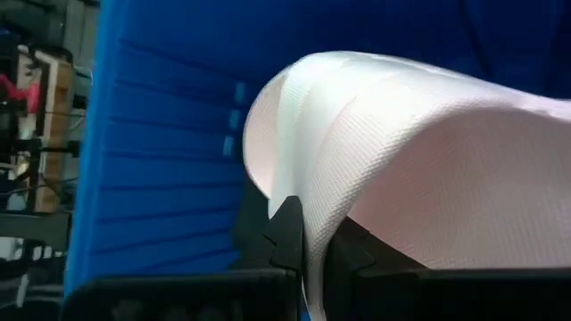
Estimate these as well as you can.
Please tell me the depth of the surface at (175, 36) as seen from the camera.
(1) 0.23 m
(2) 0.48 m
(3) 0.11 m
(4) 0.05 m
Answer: 1
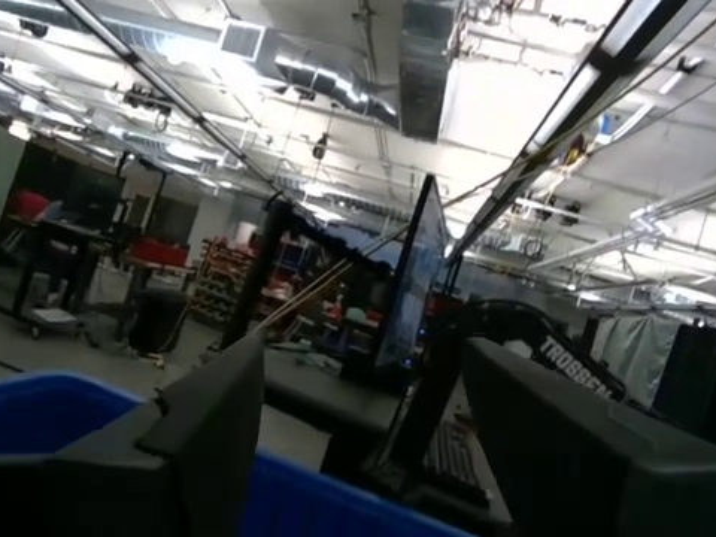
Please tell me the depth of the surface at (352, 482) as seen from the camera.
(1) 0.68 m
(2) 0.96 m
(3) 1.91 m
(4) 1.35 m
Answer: 2
